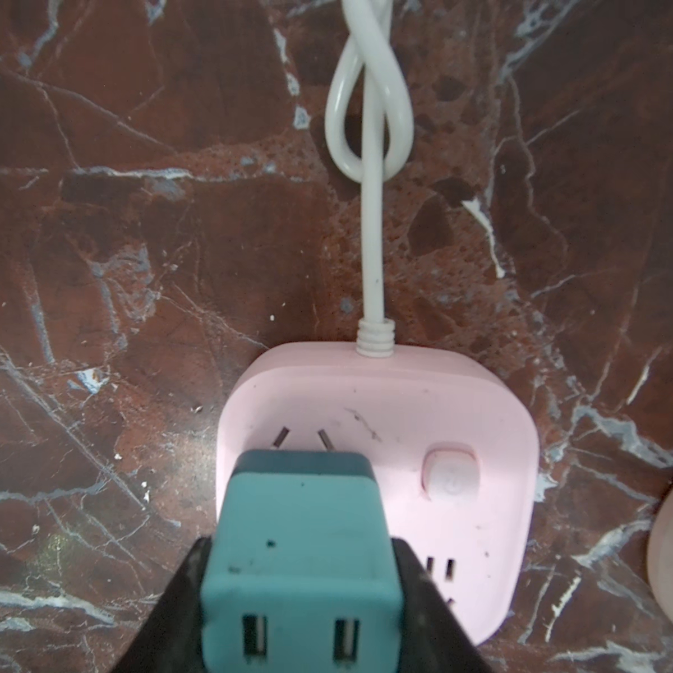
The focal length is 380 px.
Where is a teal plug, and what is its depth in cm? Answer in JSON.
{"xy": [300, 587], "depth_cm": 7.6}
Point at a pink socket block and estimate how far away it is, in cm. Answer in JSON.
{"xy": [419, 408], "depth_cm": 11.2}
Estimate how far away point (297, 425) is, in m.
0.12
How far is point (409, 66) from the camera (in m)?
0.12
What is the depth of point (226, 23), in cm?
11.8
